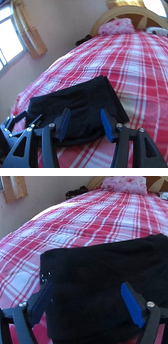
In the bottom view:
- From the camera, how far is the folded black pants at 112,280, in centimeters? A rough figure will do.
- Approx. 14 cm.
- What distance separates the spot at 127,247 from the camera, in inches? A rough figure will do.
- Approx. 7 in.
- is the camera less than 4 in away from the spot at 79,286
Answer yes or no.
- No.
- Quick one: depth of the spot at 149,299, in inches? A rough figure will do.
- Approx. 5 in.
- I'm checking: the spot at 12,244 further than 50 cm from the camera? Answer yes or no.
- No.
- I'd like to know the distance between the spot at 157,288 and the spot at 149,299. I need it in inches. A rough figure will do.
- Approx. 1 in.
